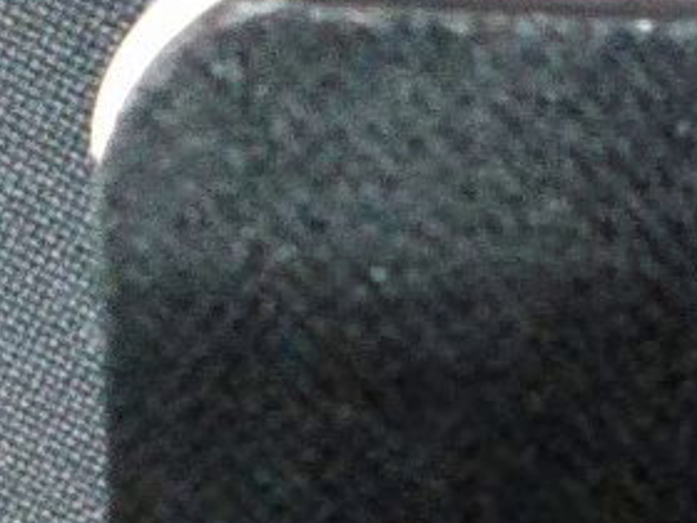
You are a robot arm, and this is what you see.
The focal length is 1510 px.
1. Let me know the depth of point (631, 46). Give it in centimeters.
8.8 cm
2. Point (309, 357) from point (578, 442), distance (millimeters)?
18 mm
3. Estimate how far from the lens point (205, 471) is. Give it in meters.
0.097 m
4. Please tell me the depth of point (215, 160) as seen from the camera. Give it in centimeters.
9.1 cm
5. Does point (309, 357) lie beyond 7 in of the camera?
no
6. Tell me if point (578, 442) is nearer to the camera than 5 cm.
no
